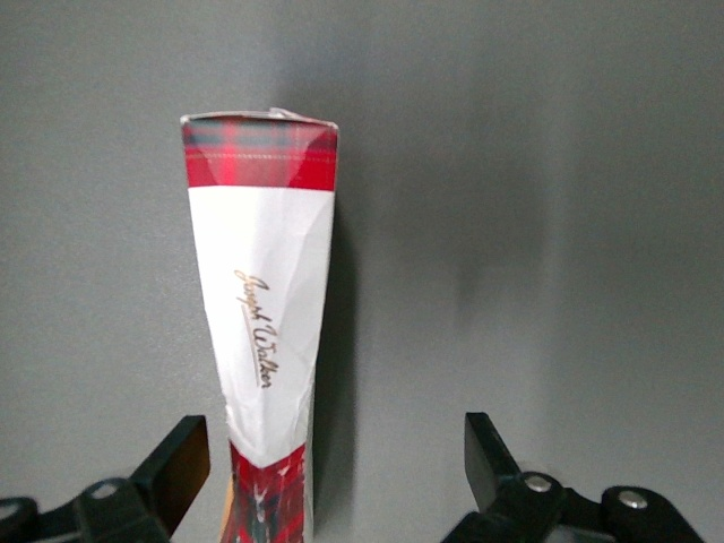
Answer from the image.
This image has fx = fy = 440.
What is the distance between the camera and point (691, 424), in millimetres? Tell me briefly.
251 millimetres, roughly.
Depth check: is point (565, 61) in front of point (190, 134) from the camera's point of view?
no
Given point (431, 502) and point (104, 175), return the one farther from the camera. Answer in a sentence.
Point (431, 502) lies farther out.
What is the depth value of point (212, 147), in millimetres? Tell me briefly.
104 millimetres from the camera.
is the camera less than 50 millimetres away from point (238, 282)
no
